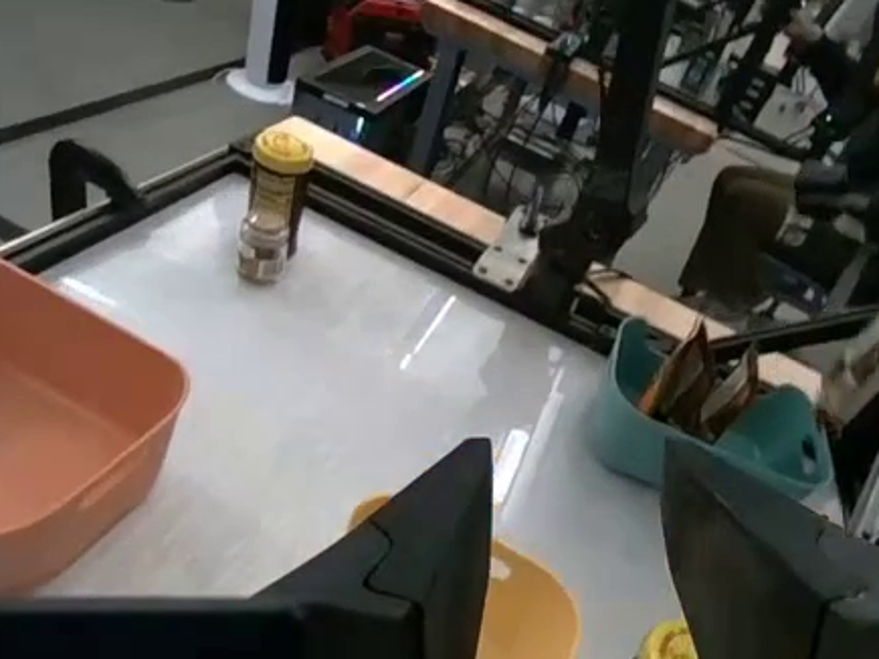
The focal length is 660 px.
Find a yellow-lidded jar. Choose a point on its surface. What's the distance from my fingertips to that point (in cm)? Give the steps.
Where the fingertips would meet: pixel (584, 472), depth ≈ 11.0 cm
Yellow-lidded jar: pixel (283, 152), depth ≈ 56.2 cm
Forward = object depth − fingertip depth = 56.2 − 11.0 = 45.2 cm
Right of the fingertips ≈ -21.7 cm
Down from the fingertips ≈ -19.6 cm
Total distance = √(forward² + right² + down²) = √(45.2² + (-21.7)² + (-19.6)²) = 53.8 cm
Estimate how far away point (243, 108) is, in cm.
251.3
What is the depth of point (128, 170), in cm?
200.5
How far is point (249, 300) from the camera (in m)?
0.571
